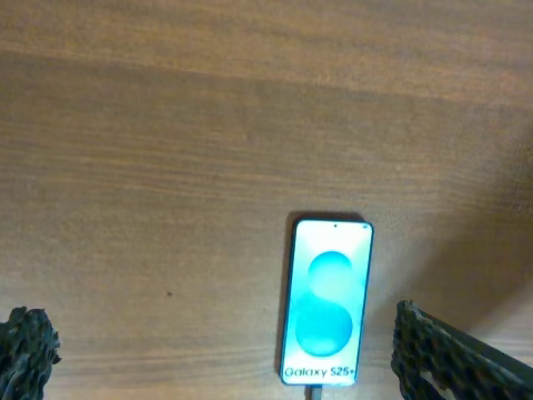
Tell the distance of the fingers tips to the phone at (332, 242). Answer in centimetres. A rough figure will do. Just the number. 25
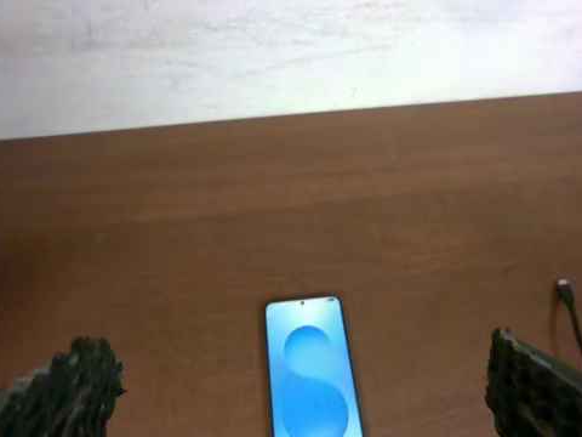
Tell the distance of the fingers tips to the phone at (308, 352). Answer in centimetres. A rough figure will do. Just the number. 28
